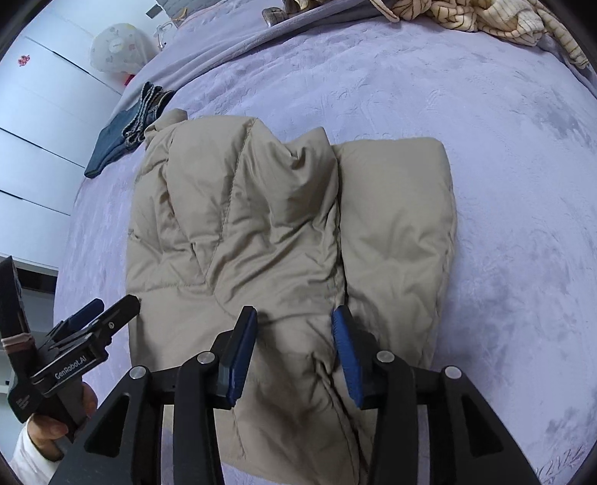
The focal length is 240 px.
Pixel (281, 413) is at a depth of 10.0 cm.
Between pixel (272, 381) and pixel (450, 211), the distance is 13.2 cm.
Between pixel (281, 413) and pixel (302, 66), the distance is 43.2 cm.
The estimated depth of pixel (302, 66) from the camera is 30.8 cm.
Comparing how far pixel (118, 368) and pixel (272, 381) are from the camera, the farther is pixel (118, 368).
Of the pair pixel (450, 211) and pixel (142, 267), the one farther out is pixel (142, 267).
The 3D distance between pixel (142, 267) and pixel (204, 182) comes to 10.6 cm.
